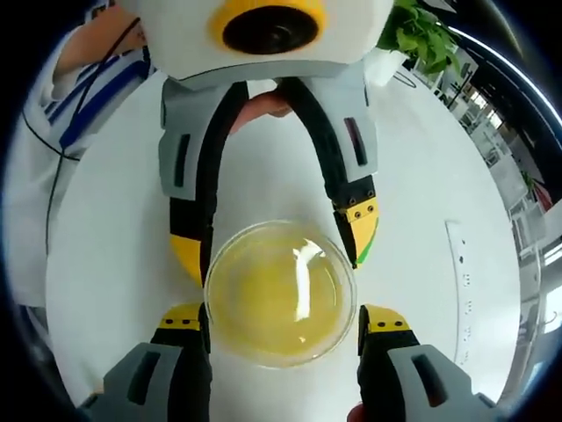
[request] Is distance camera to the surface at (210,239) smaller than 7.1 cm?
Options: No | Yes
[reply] No
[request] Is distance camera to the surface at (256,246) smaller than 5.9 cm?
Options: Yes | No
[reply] No
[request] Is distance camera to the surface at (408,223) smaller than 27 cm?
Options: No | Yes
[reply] Yes
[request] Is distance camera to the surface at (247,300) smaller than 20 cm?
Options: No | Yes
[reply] Yes
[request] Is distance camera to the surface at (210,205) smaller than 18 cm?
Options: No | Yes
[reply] Yes
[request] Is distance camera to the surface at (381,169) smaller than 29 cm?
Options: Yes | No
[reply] Yes
